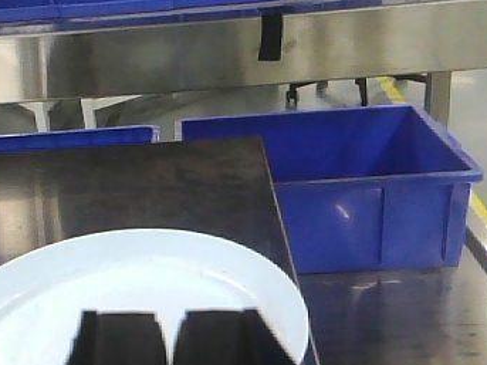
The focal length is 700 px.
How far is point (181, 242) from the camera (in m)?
0.419
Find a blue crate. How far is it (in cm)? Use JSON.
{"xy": [372, 179], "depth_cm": 107.4}
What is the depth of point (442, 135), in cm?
117.2
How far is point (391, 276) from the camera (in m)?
1.137
